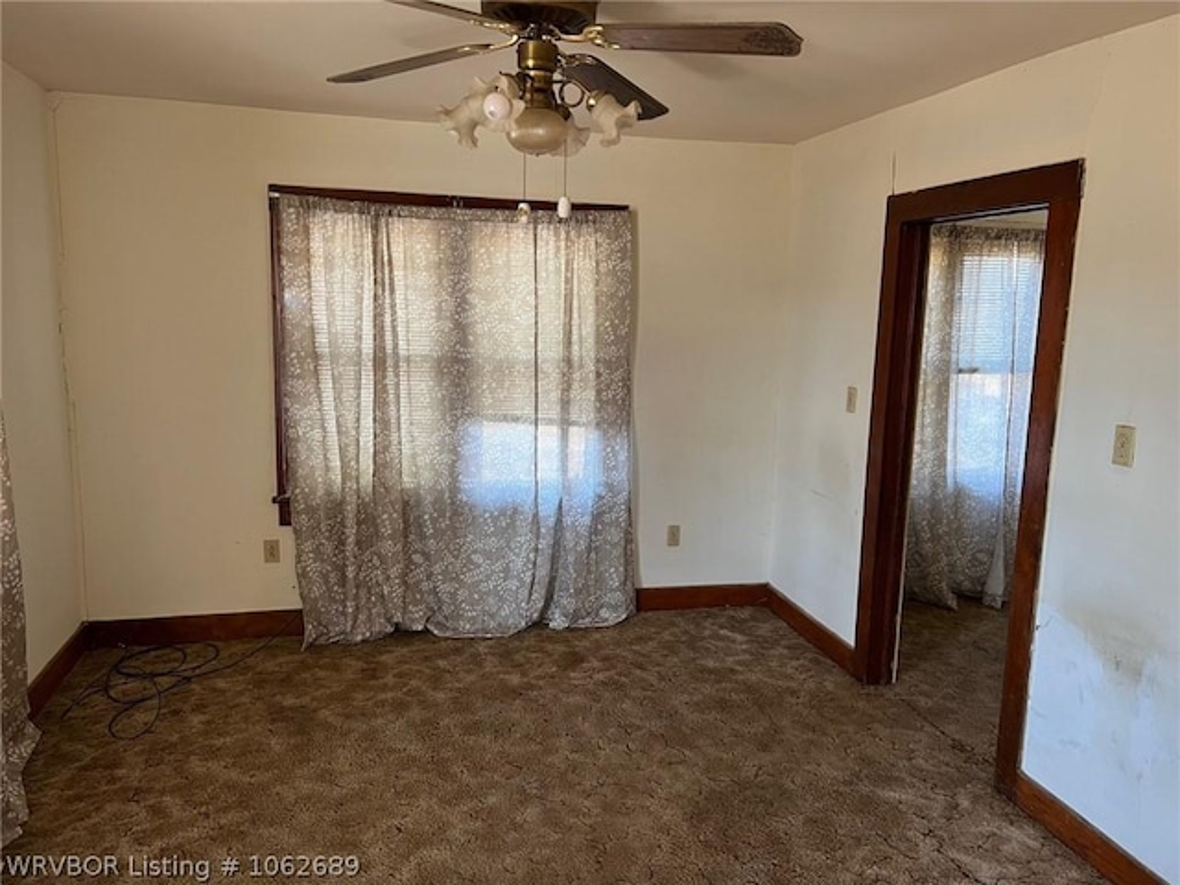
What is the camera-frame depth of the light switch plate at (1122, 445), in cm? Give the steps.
Edge pixels: (1126, 424), (1122, 467)
True size across the line of sight ≈ 11.5 cm
Apparent size = √((1126 − 1122)² + (467 − 424)²) = 43 px
Focal length ≈ 820 px
Depth = focal length × true size / apparent size = 820 × 11.5 / 43 = 219.3 cm
